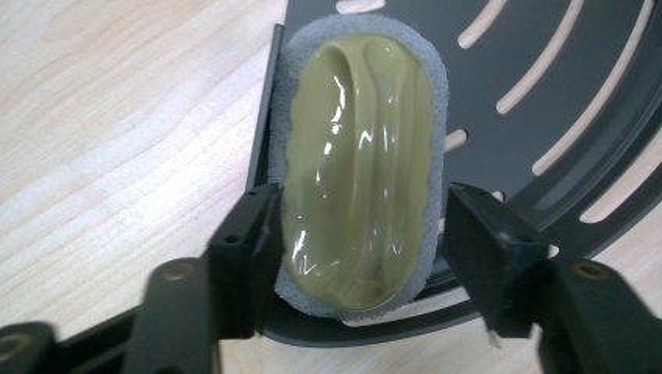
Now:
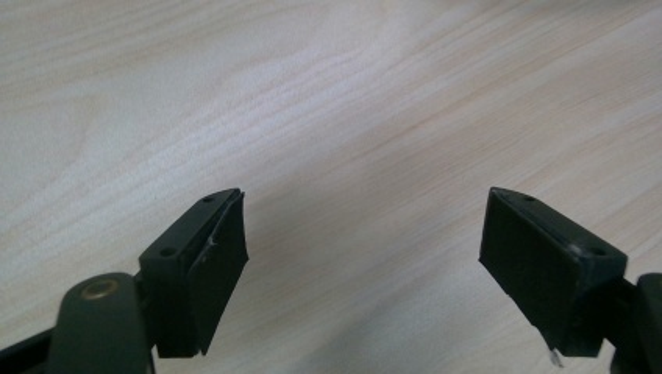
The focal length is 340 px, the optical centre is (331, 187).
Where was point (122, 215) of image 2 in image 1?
out of view
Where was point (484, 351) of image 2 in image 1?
out of view
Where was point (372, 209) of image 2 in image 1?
out of view
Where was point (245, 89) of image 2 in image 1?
out of view
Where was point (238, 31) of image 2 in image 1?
out of view
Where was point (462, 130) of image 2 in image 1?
out of view
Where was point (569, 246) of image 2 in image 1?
on the gripper
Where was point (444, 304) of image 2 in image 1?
out of view
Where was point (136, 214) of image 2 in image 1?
out of view
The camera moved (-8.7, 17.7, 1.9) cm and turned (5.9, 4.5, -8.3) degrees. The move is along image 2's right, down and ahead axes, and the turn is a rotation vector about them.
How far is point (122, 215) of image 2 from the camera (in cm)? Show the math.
Same point in image 1: out of view, so can't triangulate
Depth ≈ 12.4 cm
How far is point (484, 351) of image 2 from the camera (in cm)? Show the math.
Same point in image 1: out of view, so can't triangulate
Depth ≈ 15.8 cm
